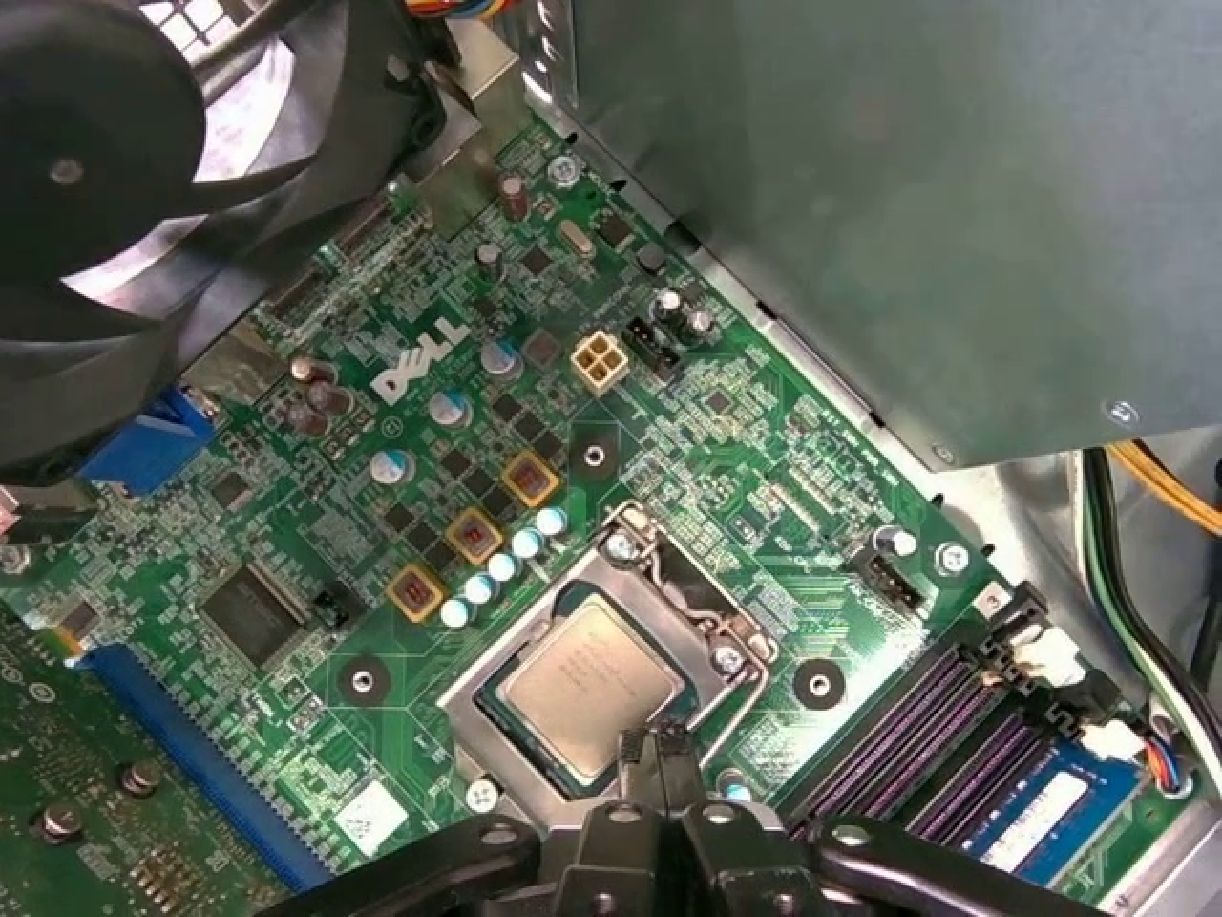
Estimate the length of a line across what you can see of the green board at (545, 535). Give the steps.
Actual size ≈ 15.7 cm
Endpoints: (287, 806), (750, 323)
Size in the image = √((750 - 287)² + (806 - 323)²) = 669 px
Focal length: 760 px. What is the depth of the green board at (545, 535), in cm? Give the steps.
Depth = focal length · actual size / size in the image = 760 · 15.7 / 669 = 17.8 cm
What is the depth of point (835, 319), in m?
0.168
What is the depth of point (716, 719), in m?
0.175
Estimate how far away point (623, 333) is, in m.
0.179
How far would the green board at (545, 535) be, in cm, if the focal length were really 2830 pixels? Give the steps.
Depth = focal length · actual size / size in the image = 2830 · 15.7 / 669 = 66.4 cm
